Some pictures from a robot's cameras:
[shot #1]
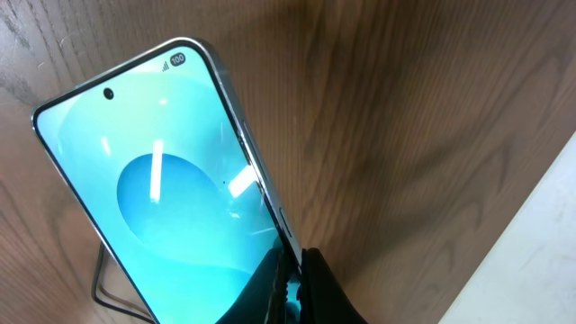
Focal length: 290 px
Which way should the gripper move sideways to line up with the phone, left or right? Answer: Left
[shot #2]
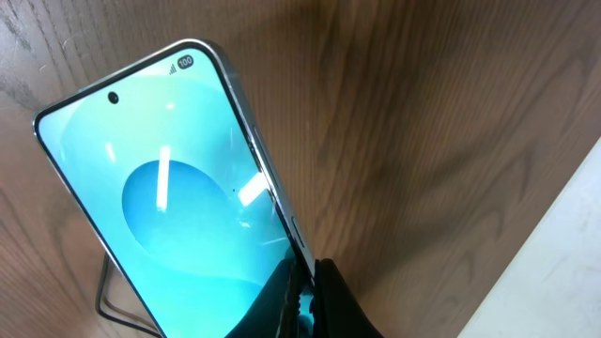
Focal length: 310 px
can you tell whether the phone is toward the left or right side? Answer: Left
